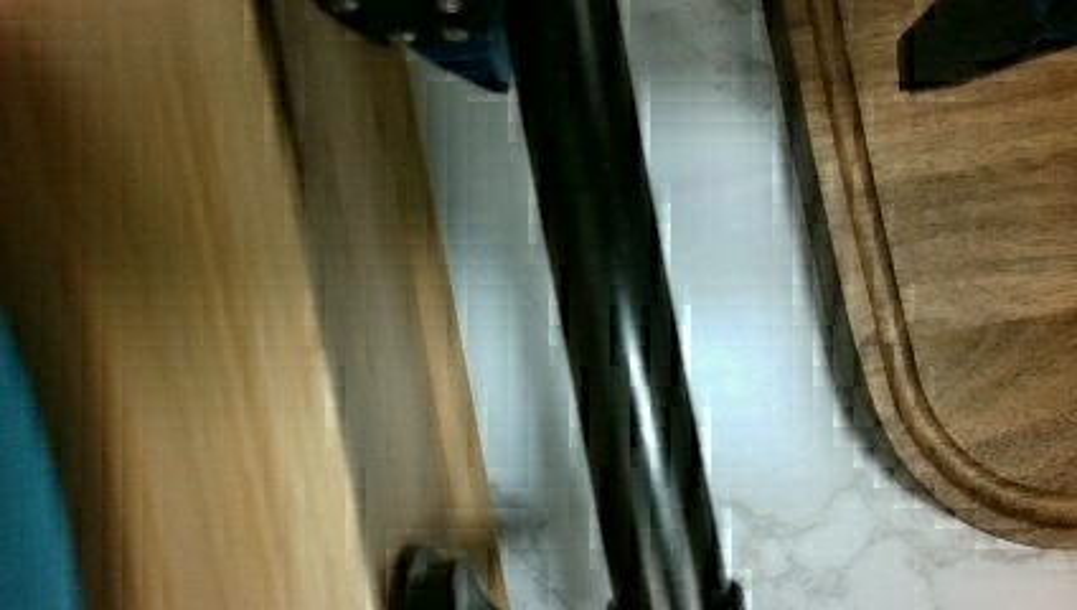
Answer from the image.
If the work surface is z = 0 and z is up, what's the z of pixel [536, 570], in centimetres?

0.0 cm

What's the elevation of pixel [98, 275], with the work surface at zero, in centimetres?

13.0 cm

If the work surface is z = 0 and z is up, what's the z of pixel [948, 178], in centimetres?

1.5 cm

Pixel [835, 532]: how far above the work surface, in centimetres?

0.0 cm

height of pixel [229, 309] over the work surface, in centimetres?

13.0 cm

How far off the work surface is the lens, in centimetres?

22.6 cm

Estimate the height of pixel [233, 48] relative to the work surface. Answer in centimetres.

13.0 cm

